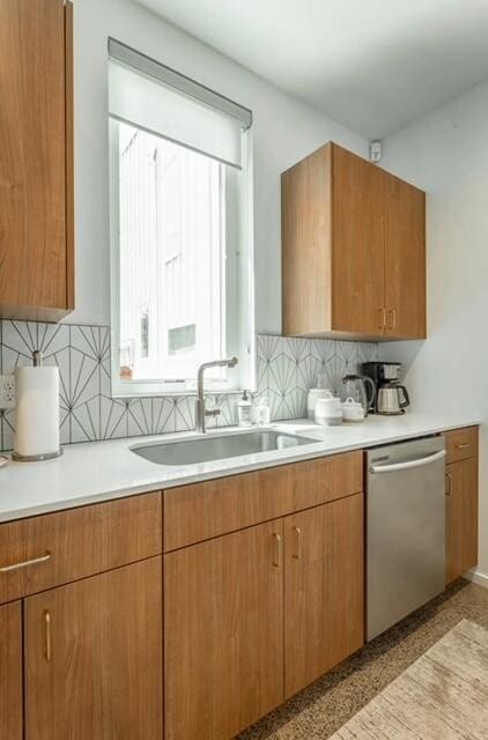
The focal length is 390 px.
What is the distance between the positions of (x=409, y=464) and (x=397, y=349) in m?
1.09

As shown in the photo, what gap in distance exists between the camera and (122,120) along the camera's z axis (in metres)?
1.65

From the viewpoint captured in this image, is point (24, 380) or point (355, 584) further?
point (355, 584)

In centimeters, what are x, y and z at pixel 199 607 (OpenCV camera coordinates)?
(-12, 65, 105)

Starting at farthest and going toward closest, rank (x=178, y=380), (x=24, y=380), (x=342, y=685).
(x=178, y=380) → (x=342, y=685) → (x=24, y=380)

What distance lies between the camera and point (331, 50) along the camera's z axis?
1.88m

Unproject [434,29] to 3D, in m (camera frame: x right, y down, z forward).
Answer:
(0.87, -1.56, 1.76)

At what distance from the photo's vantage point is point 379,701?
1.35 metres

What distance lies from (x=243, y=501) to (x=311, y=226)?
1430mm

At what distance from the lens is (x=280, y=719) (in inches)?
50.4

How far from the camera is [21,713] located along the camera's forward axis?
31.4 inches

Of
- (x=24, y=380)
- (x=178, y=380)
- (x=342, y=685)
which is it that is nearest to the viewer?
(x=24, y=380)

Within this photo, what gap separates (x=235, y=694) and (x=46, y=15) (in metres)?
1.99

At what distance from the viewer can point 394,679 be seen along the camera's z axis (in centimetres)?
144

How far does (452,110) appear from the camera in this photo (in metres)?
2.24

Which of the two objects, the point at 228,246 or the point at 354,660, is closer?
the point at 354,660

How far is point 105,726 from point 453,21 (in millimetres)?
2823

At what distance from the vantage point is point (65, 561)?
84cm

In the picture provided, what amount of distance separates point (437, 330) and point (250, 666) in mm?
1969

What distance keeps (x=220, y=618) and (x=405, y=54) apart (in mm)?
2549

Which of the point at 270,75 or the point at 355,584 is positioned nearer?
the point at 355,584

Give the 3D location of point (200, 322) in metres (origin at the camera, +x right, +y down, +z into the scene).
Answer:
(-0.23, -0.25, 2.00)

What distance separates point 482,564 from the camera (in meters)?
2.07
